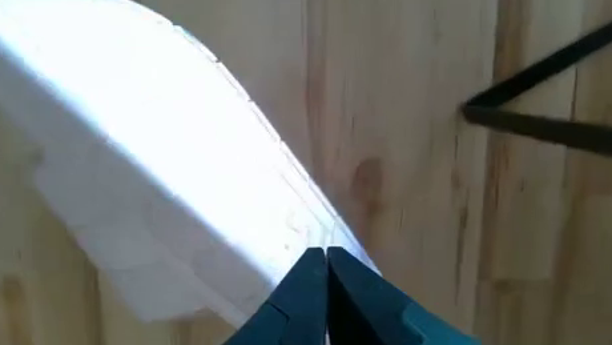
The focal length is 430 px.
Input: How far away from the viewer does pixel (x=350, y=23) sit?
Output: ~0.228 m
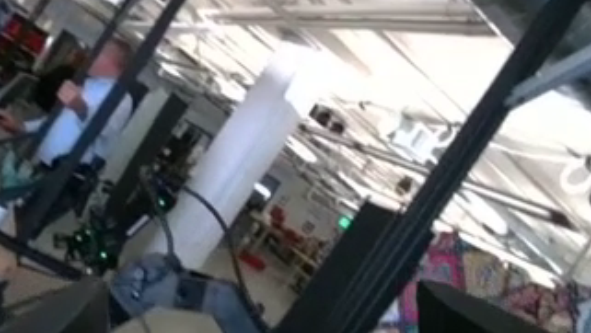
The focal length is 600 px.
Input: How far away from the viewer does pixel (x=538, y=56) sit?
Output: ~0.819 m
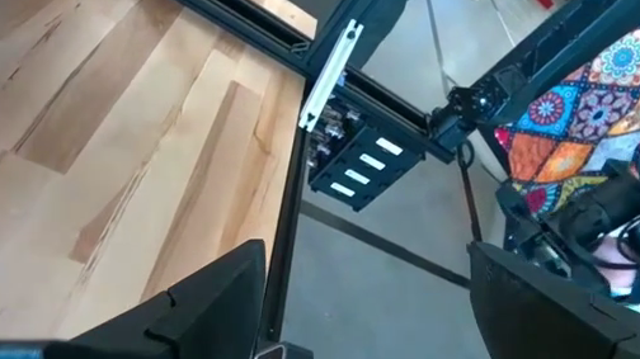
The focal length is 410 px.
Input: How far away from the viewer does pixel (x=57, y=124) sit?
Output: ~0.350 m
